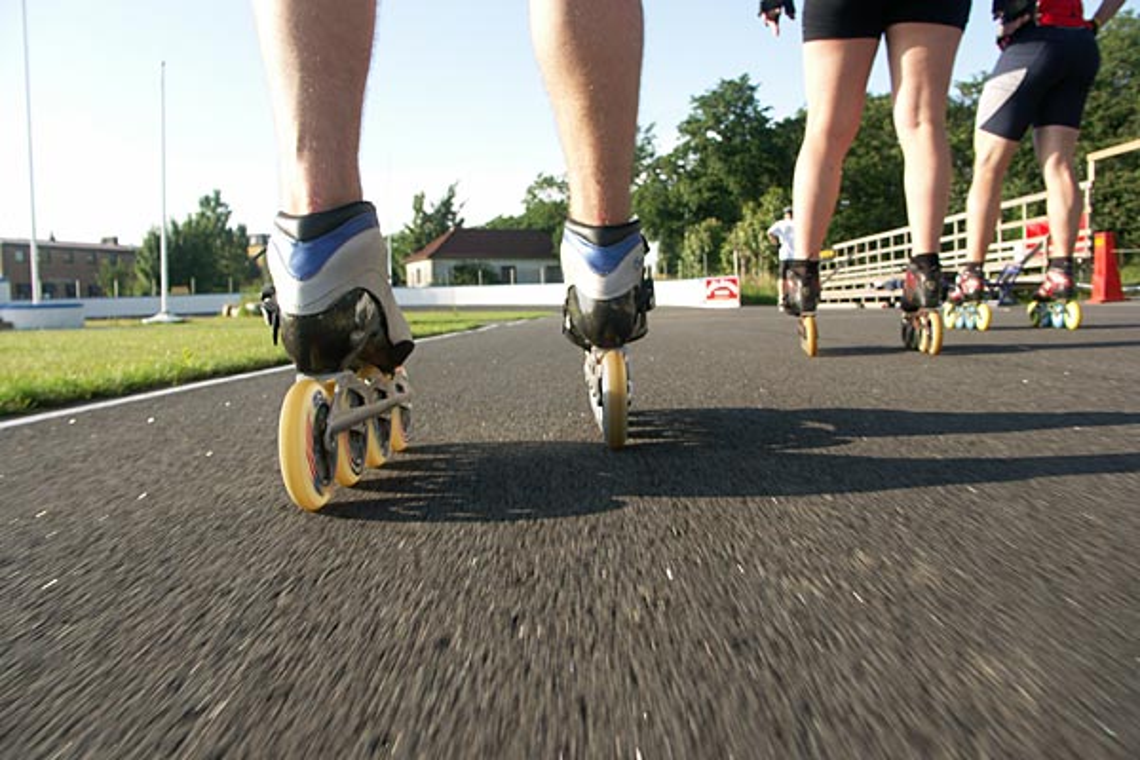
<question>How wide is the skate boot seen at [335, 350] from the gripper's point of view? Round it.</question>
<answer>5 in</answer>
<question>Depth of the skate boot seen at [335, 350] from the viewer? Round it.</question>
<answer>41 in</answer>
